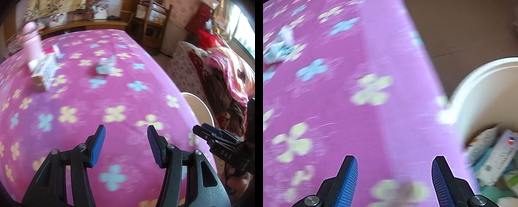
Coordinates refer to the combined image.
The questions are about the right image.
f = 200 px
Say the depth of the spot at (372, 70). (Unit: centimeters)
21.0 centimeters
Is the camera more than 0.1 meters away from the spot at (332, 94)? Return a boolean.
True
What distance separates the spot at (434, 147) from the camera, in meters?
0.147 meters
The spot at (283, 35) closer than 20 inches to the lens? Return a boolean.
True
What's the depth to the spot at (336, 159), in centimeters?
15.9 centimeters
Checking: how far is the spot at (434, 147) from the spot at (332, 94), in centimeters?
11.6 centimeters
